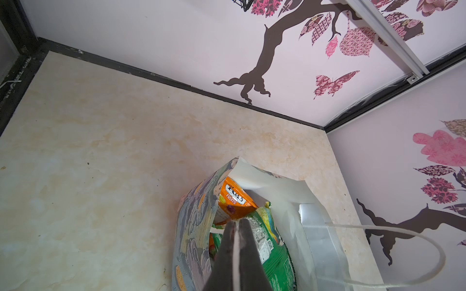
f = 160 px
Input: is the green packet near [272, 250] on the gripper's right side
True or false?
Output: true
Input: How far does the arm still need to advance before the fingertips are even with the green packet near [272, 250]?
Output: 0.074 meters
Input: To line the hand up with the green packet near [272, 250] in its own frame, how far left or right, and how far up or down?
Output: right: 0.052 meters / down: 0.141 meters
